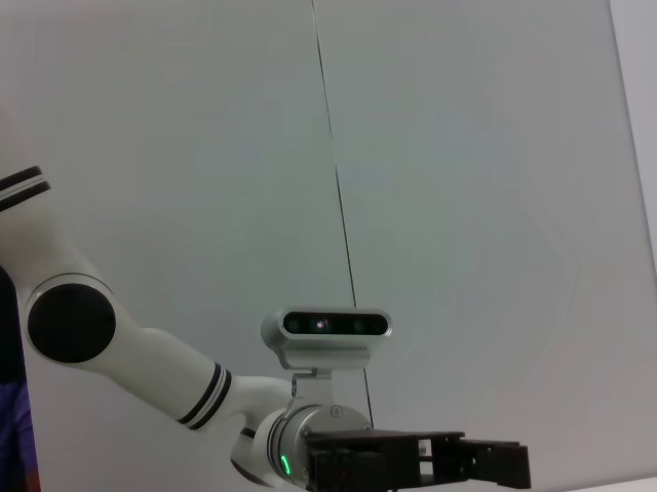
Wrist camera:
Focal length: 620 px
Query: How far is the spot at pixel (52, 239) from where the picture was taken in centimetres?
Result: 45 centimeters
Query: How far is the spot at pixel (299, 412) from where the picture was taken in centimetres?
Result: 42 centimeters
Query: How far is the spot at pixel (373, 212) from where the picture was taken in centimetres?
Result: 78 centimeters
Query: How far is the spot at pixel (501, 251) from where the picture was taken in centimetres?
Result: 79 centimeters
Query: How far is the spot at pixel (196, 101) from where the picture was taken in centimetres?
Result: 76 centimeters
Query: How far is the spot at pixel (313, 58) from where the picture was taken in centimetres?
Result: 78 centimeters
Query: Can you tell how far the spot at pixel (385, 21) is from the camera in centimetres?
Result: 79 centimeters
